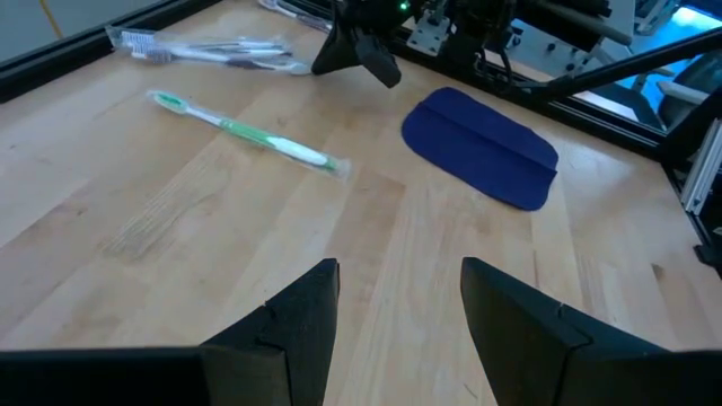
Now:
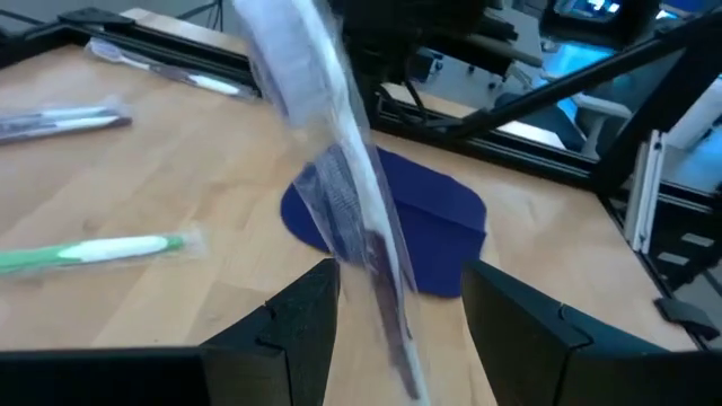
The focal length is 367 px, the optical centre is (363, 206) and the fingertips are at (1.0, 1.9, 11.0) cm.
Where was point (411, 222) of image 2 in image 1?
[495, 154]
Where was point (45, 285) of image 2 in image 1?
[264, 153]
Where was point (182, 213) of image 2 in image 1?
[335, 123]
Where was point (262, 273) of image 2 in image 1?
[390, 168]
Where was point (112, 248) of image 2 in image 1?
[294, 149]
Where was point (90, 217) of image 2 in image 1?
[280, 116]
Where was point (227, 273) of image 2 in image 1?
[369, 163]
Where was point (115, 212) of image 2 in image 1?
[294, 116]
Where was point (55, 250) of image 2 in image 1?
[265, 134]
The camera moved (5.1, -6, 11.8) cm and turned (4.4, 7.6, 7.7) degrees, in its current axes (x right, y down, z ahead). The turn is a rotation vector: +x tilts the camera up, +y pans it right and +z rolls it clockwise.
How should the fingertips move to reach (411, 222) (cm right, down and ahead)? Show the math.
In image 1: (495, 154)
Lens distortion: small
Without the rotation = (495, 154) rotated by (-4.4, -7.6, -7.7) degrees = (436, 171)
Shift in y = 171 − 222 = -51 px
Pixels from centre = 171 − 206 = -35 px
Depth = (focal length × move down − pixels from centre × move ahead) / shift = (367 × (-6) − (-35) × 11.8) / (-51) = (-2202 − (-413)) / (-51) = -1789 / (-51) = 35.1 cm
Right of the camera = (x − centre x) × depth / focal length = (411 − 363) × 35.1 / 367 = 4.6 cm
Down from the camera = (y − centre y) × depth / focal length = (222 − 206) × 35.1 / 367 = 1.5 cm
Offset = (right, down, depth) − fingertips = (4.6, 1.5, 35.1) − (1.0, 1.9, 11.0) = (3.6, -0.4, 24.1) cm
Would the fingertips close on that exact spot? no
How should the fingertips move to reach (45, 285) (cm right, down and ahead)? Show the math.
In image 1: (264, 153)
Lens distortion: small
Without the rotation = (264, 153) rotated by (-4.4, -7.6, -7.7) degrees = (206, 197)
Shift in x = 206 − 45 = 161 px
Pixels from centre = 206 − 363 = -157 px
Depth = (focal length × move right − pixels from centre × move ahead) / shift = (367 × 5.1 − (-157) × 11.8) / 161 = (1871.7 − (-1852.6)) / 161 = 3724.3 / 161 = 23.1 cm
Right of the camera ≈ -20.4 cm
Down from the camera ≈ 5.1 cm
Offset = (right, down, depth) − fingertips = (-20.4, 5.1, 23.1) − (1.0, 1.9, 11.0) = (-21.4, 3.2, 12.1) cm
Would the fingertips close on that exact spot? no
